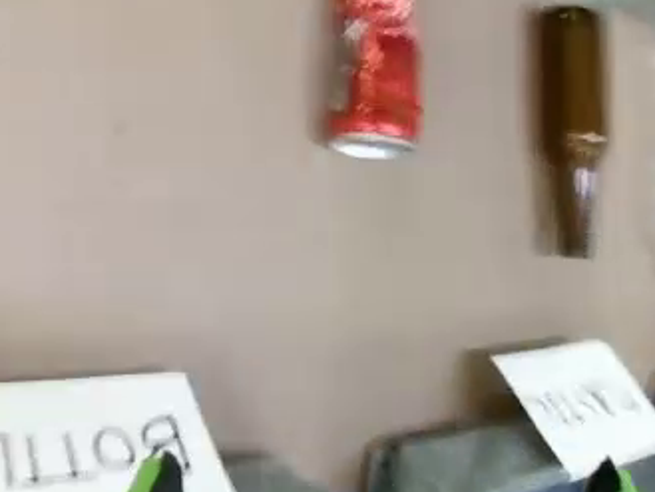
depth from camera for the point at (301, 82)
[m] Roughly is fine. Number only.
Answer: 0.43
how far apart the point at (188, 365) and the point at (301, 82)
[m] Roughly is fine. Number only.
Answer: 0.18
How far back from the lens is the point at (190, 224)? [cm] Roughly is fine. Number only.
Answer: 39
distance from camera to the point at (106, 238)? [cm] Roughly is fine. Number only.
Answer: 37
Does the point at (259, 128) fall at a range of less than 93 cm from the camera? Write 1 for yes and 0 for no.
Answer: 1
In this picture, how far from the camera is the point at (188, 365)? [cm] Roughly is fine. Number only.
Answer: 39
